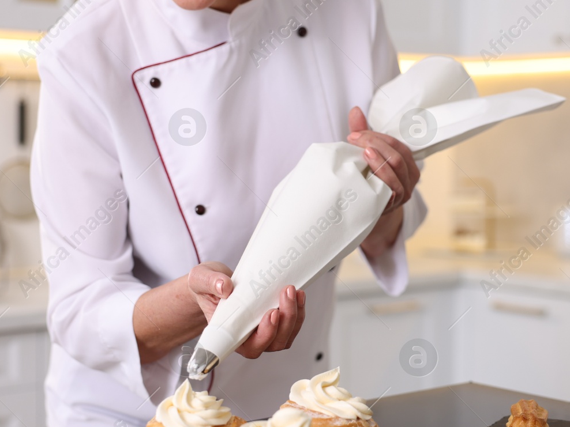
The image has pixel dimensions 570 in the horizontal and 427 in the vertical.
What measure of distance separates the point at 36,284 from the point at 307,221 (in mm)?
1505

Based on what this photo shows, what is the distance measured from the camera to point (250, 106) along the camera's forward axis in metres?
1.23

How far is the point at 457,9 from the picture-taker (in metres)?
2.96

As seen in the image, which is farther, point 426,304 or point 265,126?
point 426,304

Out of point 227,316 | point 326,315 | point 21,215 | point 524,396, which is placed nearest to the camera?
point 227,316

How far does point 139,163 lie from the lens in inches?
45.7

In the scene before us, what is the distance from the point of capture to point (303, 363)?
4.15ft

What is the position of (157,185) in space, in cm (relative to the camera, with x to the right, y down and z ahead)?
(-18, -4, 117)

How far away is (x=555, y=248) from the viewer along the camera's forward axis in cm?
287

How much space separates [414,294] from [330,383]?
1.67 meters

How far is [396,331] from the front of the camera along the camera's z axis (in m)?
2.50

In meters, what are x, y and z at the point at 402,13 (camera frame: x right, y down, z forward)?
(0.39, -0.66, 2.82)

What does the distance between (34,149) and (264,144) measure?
32 cm

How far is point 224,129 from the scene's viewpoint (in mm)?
1196

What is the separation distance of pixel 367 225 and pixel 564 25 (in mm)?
1949

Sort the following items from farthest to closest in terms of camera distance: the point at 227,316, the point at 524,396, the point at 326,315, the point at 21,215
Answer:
the point at 21,215
the point at 326,315
the point at 524,396
the point at 227,316

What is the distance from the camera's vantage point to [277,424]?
76 cm

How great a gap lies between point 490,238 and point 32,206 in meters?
1.53

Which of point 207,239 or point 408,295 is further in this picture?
point 408,295

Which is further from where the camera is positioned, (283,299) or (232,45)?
(232,45)

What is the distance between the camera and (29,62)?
98.4 inches

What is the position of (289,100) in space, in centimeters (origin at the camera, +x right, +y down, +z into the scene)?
(1, -17, 125)

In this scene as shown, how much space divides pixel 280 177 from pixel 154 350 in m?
0.31
